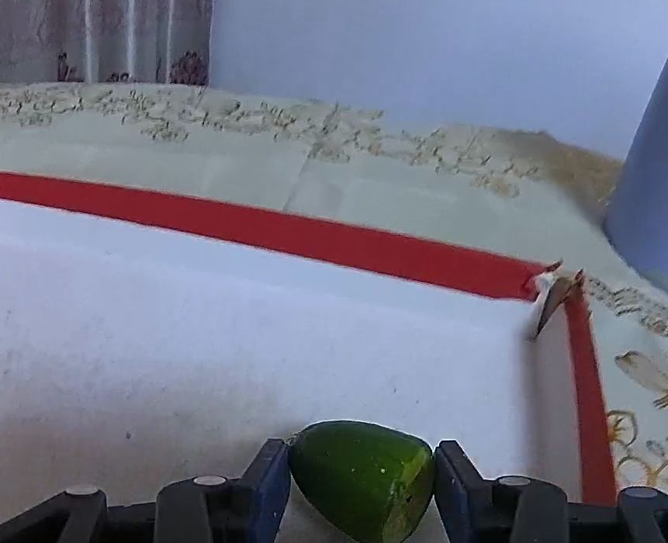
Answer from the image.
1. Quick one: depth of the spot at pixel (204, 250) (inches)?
Maybe 9.6 in.
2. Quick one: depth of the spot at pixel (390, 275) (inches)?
Maybe 9.2 in.
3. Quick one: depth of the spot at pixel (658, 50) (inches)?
Maybe 29.5 in.
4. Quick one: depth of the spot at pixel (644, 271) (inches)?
Maybe 12.2 in.
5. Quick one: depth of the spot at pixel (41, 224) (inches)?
Maybe 10.0 in.
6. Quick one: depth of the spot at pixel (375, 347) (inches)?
Maybe 8.6 in.
